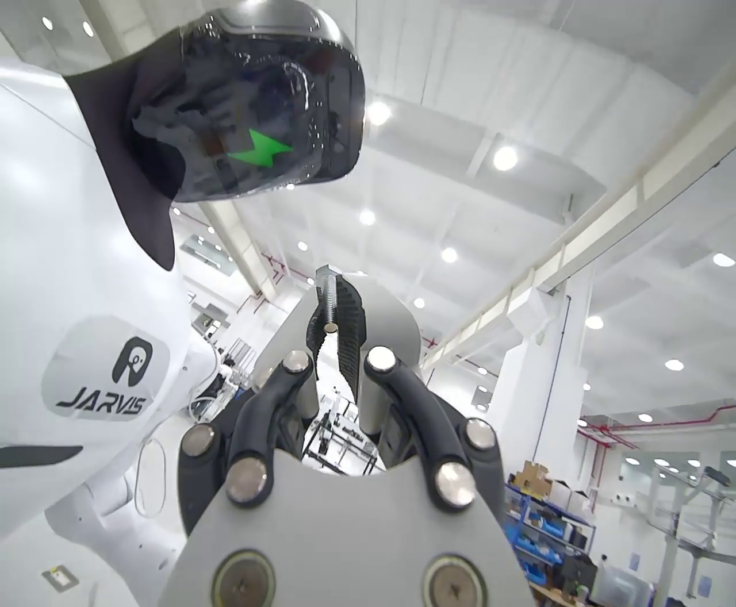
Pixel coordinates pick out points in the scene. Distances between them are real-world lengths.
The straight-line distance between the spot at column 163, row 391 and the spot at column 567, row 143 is 461.7 centimeters.
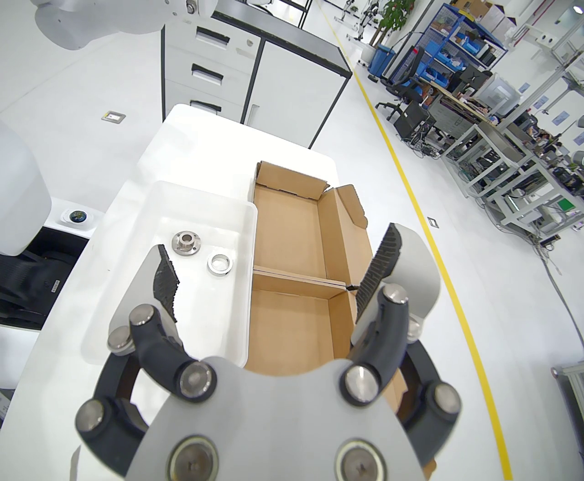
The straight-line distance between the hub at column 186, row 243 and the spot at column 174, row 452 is 41.7 centimeters.
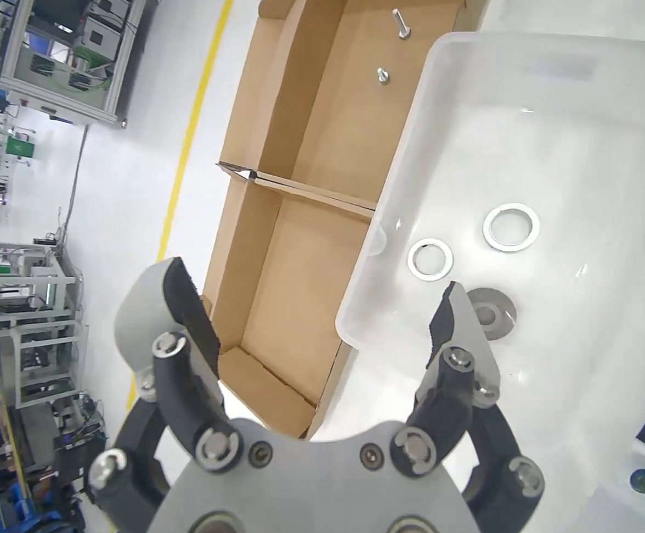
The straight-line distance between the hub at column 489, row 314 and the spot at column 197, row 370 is 28.1 centimeters.
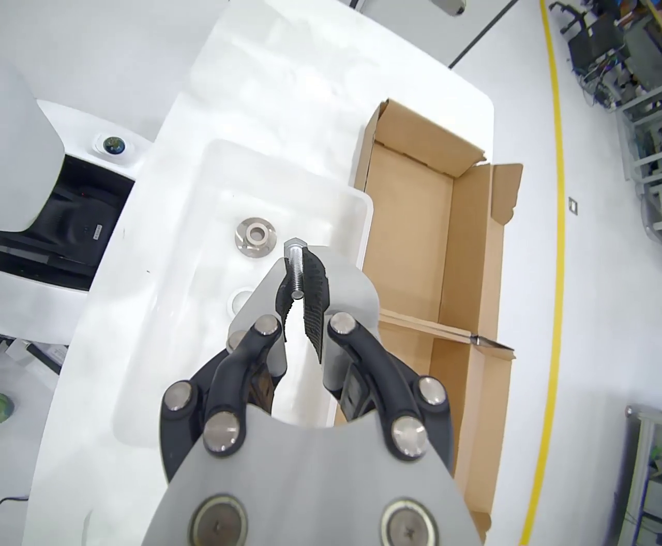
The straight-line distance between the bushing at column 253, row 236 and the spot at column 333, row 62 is 36.4 centimeters.
